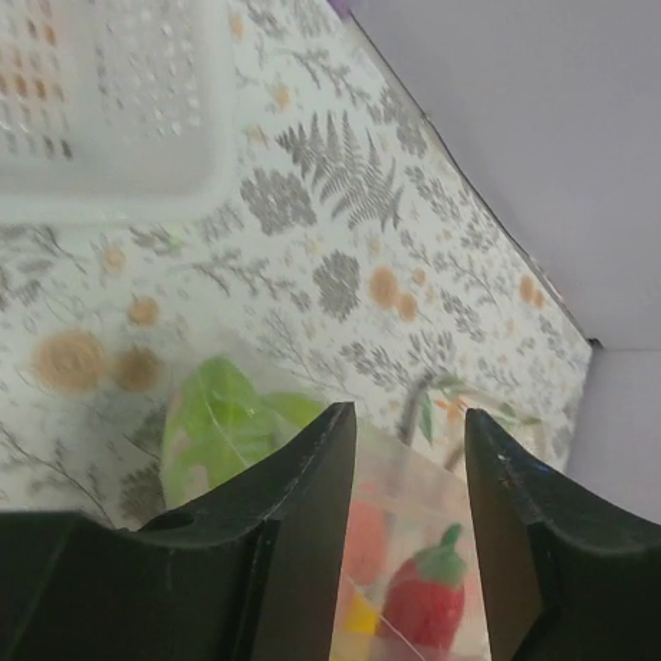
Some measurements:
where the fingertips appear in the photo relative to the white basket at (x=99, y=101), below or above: below
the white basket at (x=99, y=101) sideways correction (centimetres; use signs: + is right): -18.7
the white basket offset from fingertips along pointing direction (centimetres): 24.5
